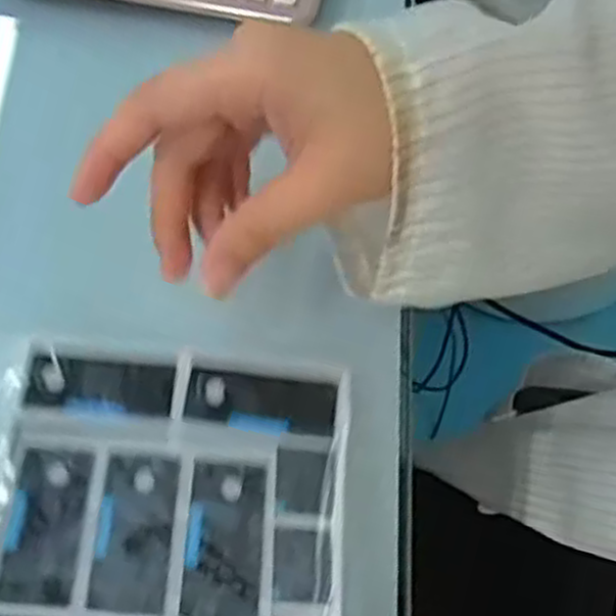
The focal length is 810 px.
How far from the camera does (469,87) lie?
28.3 cm

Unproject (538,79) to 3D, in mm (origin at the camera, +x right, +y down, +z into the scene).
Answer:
(76, -76, 292)

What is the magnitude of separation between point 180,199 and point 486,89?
0.114m

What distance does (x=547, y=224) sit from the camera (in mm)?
325

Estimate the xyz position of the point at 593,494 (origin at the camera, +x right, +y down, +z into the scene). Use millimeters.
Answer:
(127, 85, 376)

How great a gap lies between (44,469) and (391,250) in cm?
15.2

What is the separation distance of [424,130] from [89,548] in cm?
18.6

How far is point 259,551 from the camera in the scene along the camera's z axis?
0.940 ft

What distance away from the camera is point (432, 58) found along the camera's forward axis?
281mm

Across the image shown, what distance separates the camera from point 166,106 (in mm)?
277

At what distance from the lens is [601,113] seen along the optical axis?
310 mm

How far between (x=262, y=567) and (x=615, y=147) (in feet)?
0.648

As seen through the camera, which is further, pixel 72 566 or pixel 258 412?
pixel 258 412

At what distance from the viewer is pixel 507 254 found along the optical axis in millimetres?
326

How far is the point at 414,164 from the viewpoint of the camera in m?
0.285

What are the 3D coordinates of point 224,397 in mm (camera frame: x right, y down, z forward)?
(-34, 36, 322)

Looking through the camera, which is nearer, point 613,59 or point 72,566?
point 72,566

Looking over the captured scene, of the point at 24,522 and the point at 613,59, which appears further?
the point at 613,59

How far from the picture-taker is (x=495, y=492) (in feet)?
1.454

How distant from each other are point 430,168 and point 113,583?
18.1 centimetres

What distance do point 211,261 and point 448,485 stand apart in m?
0.253
